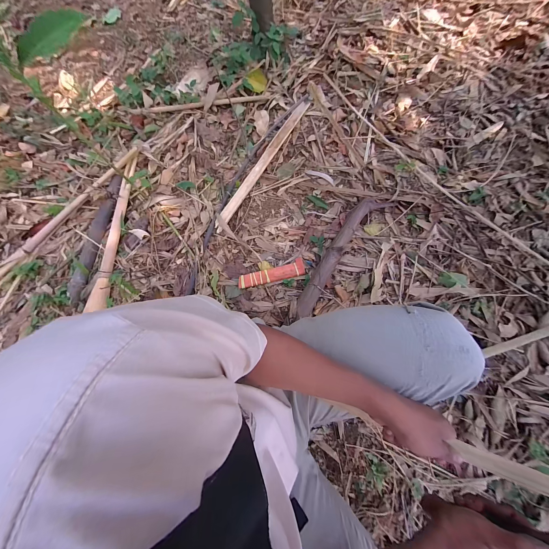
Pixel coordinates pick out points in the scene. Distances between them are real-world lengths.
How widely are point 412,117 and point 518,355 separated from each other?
1.03m

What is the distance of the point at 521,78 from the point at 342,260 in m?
1.26

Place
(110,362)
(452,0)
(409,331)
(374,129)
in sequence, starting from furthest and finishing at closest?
(452,0)
(374,129)
(409,331)
(110,362)

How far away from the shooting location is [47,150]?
1005mm

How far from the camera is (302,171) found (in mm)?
959

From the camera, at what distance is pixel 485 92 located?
3.551 ft

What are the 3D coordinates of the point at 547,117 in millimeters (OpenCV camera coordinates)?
(1198, -690, 1023)

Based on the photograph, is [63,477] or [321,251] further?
[321,251]

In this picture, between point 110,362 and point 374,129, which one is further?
point 374,129

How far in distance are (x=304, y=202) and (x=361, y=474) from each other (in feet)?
2.88

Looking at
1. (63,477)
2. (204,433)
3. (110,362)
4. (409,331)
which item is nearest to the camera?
(63,477)

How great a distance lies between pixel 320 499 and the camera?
40.1 centimetres

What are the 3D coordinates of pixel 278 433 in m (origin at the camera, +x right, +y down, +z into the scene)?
(0.005, 0.229, 0.336)

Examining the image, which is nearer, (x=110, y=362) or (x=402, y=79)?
(x=110, y=362)

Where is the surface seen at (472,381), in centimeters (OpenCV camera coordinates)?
(27.6, 14.9, 32.5)

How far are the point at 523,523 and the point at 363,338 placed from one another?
28.1 cm

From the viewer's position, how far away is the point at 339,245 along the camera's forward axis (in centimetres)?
80.3

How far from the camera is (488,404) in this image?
0.69 meters

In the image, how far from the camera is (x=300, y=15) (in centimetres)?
129.2

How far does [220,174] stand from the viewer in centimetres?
94.8

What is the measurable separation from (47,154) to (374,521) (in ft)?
5.66

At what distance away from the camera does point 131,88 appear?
108.7cm

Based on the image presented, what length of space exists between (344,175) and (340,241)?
1.084 ft
